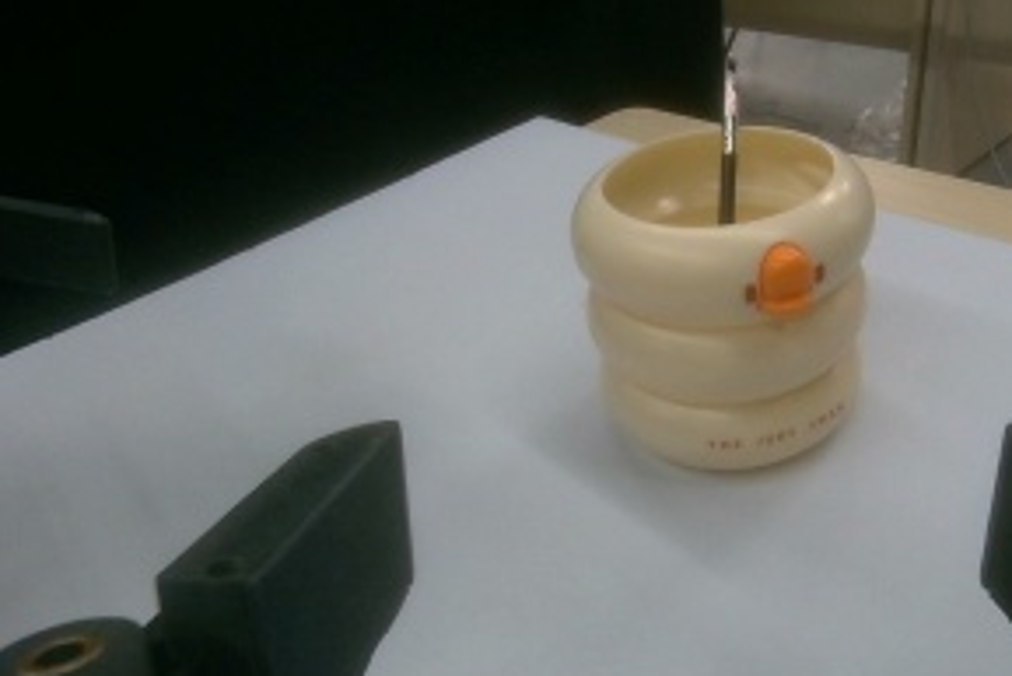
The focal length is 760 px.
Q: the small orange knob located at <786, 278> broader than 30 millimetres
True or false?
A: false
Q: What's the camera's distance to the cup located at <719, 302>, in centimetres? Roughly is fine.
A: 23 centimetres
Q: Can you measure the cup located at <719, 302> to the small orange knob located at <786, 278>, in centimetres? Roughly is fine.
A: 2 centimetres
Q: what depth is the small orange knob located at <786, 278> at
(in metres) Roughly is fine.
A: 0.22 metres
